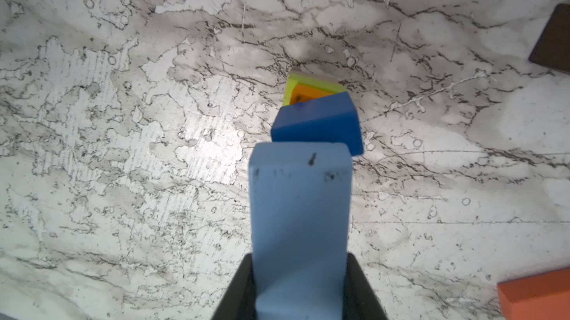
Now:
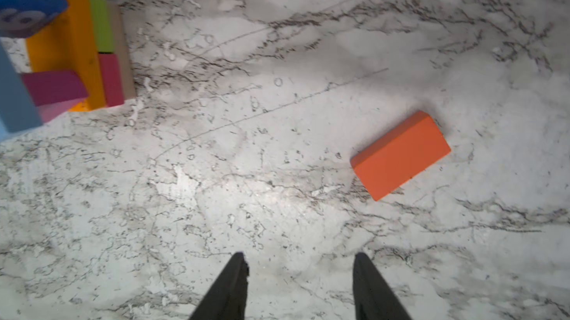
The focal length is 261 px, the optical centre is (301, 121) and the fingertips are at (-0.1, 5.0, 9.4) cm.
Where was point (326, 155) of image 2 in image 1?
[477, 273]
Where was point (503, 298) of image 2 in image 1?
out of view
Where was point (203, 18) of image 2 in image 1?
[421, 122]
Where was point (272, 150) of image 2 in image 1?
[427, 255]
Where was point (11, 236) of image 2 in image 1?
[126, 252]
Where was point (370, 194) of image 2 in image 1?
[502, 317]
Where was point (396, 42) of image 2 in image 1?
out of view
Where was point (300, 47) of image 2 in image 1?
[504, 179]
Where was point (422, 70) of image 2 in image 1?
out of view
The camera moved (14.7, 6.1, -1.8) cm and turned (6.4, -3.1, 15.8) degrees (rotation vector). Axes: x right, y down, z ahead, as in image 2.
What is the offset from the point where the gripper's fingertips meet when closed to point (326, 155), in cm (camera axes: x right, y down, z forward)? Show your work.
Match in image 1: (477, 273)
Lens distortion: small
With the camera's turn undone = (477, 273) rotated by (-6.4, 3.1, -15.8) degrees = (555, 259)
Parallax in x = 555 - 326 = 229 px
Pixels from centre = 555 - 301 = 254 px
Depth = (focal length * move right - pixels from centre * move ahead) / parallax = (261 * 14.7 - 254 * (-1.8)) / 229 = (3836.7 - (-457.2)) / 229 = 4293.9 / 229 = 18.8 cm
Right of the camera = (x - centre x) * depth / focal length = (326 - 301) * 18.8 / 261 = 1.8 cm
Down from the camera = (y - centre y) * depth / focal length = (155 - 121) * 18.8 / 261 = 2.4 cm
Offset = (right, down, depth) - fingertips = (1.8, 2.4, 18.8) - (-0.1, 5.0, 9.4) = (1.9, -2.6, 9.4) cm
Between the fingers? no
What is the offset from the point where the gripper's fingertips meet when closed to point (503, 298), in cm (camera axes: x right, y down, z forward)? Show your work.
Match in image 1: out of view, so can't triangulate
Depth by eye ≈ 21.1 cm
Right of the camera ≈ 16.4 cm
Down from the camera ≈ 13.5 cm
Offset = (right, down, depth) - fingertips = (16.4, 13.5, 21.1) - (-0.1, 5.0, 9.4) = (16.5, 8.5, 11.7) cm
Between the fingers? no
